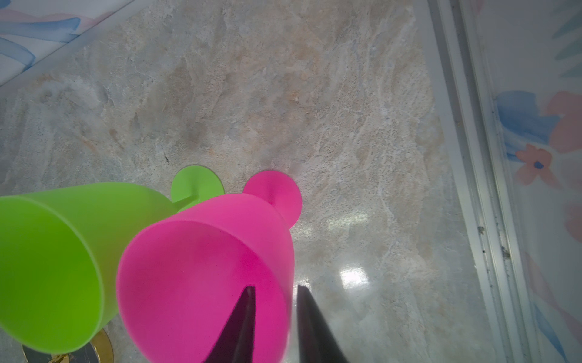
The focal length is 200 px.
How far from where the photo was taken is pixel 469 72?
0.737 ft

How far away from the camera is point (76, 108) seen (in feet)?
0.891

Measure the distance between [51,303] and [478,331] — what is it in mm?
402

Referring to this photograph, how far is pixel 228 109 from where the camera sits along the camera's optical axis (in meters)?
0.240

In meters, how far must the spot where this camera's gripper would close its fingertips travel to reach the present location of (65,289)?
0.142

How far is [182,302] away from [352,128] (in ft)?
0.690

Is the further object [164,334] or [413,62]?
[413,62]

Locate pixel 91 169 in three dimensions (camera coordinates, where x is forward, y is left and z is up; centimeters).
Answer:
(28.4, 25.5, 1.7)

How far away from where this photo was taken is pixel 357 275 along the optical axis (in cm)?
24.8

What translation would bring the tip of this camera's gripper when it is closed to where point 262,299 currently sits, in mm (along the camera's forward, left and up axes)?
(29, 6, -17)

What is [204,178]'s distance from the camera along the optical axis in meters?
0.256

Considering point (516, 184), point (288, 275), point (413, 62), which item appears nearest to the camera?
point (288, 275)

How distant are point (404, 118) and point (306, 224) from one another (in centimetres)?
15.3

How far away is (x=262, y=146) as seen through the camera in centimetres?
24.1

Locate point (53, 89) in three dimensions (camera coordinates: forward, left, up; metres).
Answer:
(0.273, 0.298, 0.117)

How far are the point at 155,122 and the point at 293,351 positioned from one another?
1.118ft

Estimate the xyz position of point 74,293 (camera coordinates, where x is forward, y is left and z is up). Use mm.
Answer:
(133, 132, -69)

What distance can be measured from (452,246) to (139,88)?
16.05 inches

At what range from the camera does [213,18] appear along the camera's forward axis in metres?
0.226

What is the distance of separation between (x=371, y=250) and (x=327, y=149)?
12.4 centimetres

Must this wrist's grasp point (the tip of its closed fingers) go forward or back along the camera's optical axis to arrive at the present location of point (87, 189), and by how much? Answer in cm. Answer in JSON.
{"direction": "forward", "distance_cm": 2.5}

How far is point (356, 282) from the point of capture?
0.820 feet

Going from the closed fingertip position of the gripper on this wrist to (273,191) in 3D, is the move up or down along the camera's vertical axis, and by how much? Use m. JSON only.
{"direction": "up", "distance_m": 0.040}

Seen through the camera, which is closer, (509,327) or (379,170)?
(379,170)

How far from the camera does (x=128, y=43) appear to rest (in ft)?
0.807

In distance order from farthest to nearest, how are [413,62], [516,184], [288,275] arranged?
[516,184], [413,62], [288,275]

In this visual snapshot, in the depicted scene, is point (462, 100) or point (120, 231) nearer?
point (120, 231)
